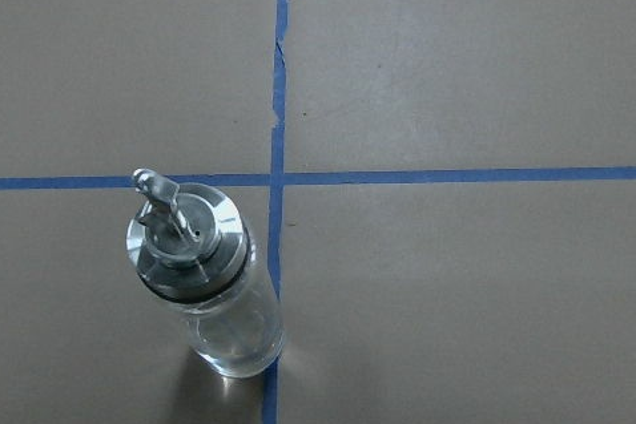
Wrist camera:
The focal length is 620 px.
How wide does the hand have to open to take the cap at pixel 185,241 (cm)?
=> 5.2
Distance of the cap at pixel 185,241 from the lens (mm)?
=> 259
